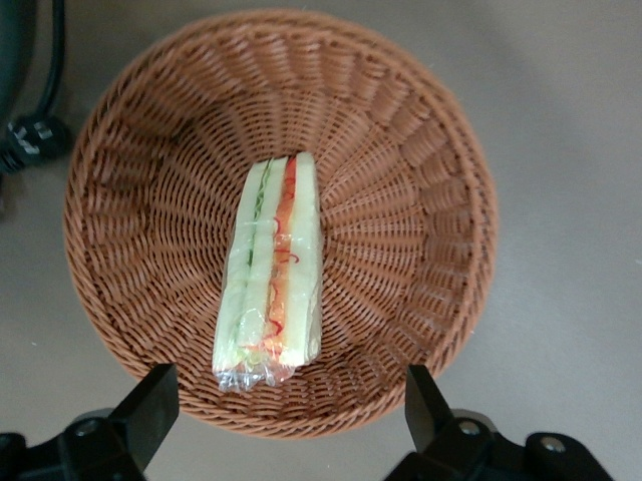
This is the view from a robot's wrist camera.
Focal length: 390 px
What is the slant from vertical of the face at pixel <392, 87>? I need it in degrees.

29

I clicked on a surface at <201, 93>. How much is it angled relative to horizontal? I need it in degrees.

53

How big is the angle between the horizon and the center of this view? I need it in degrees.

80

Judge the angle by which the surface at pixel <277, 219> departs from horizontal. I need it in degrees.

47

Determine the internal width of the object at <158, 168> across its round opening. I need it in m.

0.271

